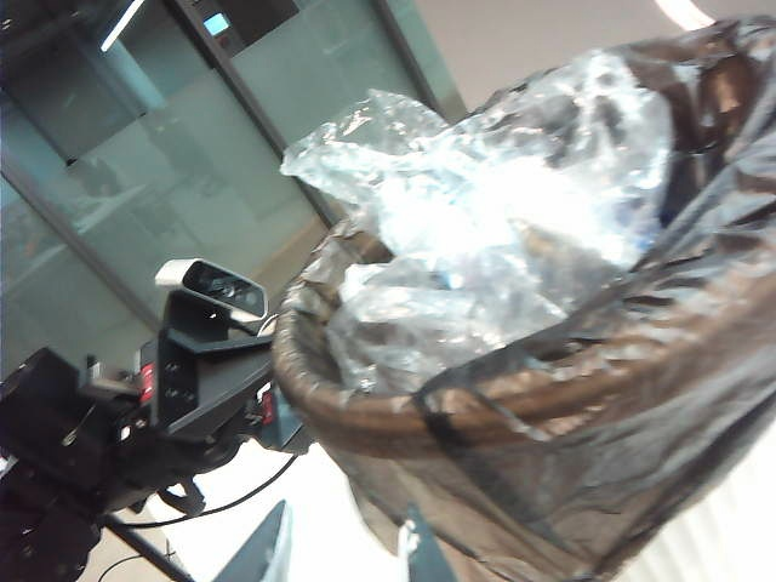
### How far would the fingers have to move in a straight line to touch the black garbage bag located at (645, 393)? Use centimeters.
Approx. 8.4 cm

